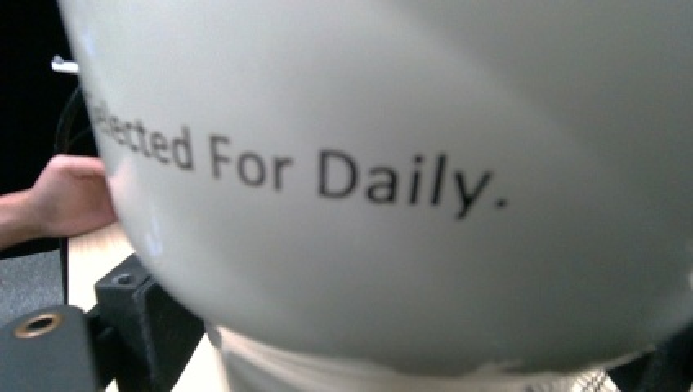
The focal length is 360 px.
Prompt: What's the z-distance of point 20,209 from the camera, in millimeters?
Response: Roughly 370mm

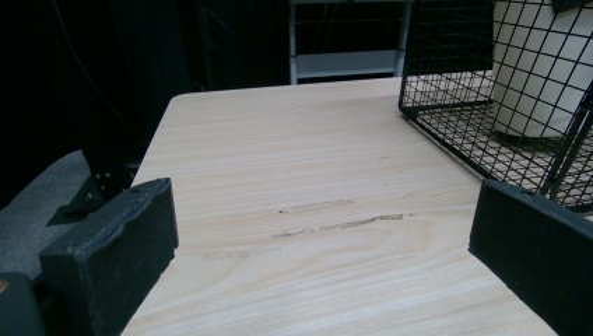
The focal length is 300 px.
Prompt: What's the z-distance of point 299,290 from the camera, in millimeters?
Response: Roughly 176mm

